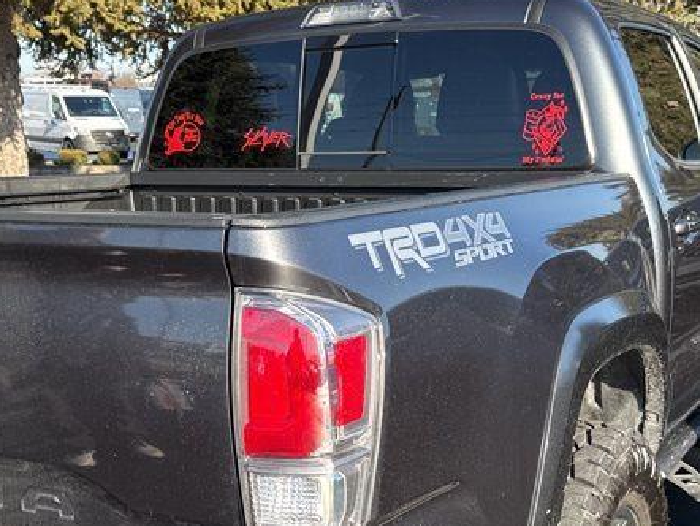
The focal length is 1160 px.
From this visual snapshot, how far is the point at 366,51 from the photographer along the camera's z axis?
12.8 feet

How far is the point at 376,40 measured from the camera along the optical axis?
388cm

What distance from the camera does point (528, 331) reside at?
101 inches

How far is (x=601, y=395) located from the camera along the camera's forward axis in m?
3.31

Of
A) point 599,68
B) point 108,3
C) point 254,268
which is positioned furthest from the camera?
point 108,3

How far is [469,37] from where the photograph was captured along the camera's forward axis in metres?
3.73

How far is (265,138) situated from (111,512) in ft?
6.88

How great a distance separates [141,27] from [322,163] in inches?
344

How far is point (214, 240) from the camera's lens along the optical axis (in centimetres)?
201

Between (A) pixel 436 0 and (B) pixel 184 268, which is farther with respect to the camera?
(A) pixel 436 0

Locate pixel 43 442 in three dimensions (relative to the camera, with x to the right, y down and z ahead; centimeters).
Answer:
(-60, 35, 222)

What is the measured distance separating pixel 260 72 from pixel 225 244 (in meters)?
2.20

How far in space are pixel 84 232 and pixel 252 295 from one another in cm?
35

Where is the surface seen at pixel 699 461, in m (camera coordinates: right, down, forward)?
(1.35, 0.78, 4.54)

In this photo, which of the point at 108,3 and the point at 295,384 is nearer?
the point at 295,384

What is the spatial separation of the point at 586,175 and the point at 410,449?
55.7 inches

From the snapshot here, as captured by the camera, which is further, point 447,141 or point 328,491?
point 447,141

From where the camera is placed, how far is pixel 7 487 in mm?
2305

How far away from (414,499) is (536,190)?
37.3 inches

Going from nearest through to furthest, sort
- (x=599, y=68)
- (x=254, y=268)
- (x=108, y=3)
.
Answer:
(x=254, y=268)
(x=599, y=68)
(x=108, y=3)

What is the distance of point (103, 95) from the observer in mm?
32960

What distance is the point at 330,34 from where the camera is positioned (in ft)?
13.0

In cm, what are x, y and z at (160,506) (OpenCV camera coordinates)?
(-35, 45, 213)
